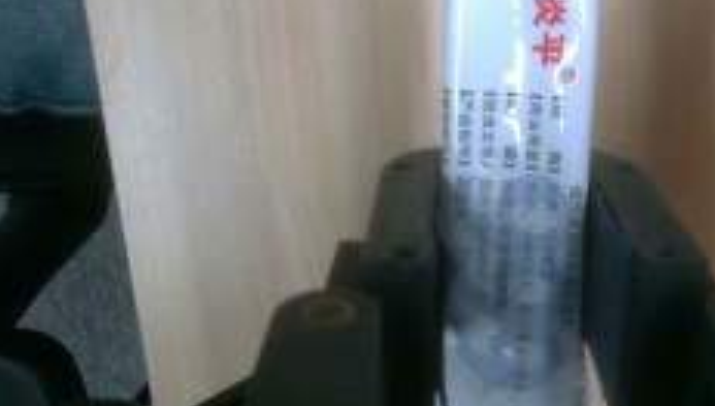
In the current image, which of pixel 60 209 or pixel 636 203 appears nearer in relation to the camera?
pixel 636 203

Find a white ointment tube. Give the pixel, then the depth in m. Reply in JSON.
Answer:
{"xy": [518, 144], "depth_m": 0.078}

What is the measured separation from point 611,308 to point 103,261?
84.6 cm

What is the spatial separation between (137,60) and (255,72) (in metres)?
0.031

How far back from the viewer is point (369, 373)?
0.195ft

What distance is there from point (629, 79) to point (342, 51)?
0.076 m

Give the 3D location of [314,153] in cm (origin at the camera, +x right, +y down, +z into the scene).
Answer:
(-1.1, -1.3, 18.3)

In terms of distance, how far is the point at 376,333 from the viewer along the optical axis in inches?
2.55

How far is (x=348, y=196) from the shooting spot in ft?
0.608

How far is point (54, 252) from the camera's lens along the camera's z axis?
0.389 metres

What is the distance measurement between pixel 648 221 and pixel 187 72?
135 millimetres

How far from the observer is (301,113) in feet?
0.591

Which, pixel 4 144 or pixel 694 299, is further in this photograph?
pixel 4 144

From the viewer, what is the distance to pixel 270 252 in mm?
193

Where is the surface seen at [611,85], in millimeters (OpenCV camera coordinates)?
(67, -31, 169)

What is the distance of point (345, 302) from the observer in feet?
0.227

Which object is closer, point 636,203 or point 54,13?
point 636,203

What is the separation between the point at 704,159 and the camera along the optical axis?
0.172 metres
